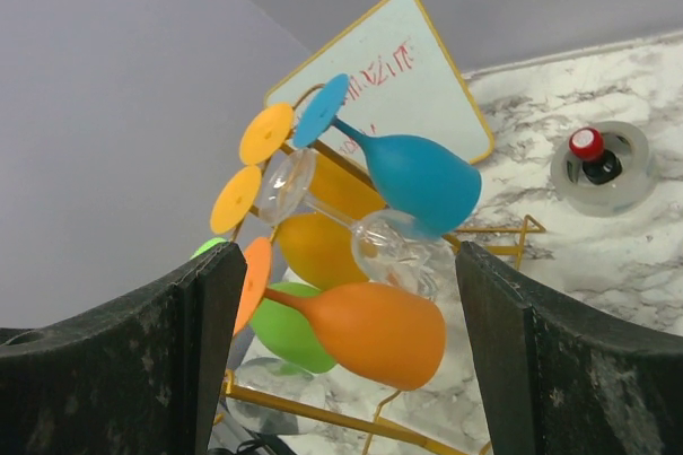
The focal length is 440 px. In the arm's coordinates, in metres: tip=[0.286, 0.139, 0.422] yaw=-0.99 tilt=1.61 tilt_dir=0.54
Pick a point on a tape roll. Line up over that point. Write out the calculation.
Tape roll: at (613, 198)
Going straight down, the gripper lands: below the image
Error right in the image ≈ 0.061 m
Error up in the image ≈ 0.247 m
Image right, in the arm's axes = (cos(yaw), sin(yaw)) = (cos(-0.99), sin(-0.99)) = (0.549, -0.836)
Image up, in the arm's axes = (-sin(yaw), cos(yaw)) = (0.836, 0.549)
Move = error right * image right + error up * image up = 0.061 * (0.549, -0.836) + 0.247 * (0.836, 0.549) = (0.240, 0.085) m
Goal = tip + move = (0.286, 0.139) + (0.240, 0.085) = (0.526, 0.224) m
Length of the move = sqrt(0.240^2 + 0.085^2) = 0.255 m
Lined up already (within 0.02 m)? 0.255 >= 0.02, so no
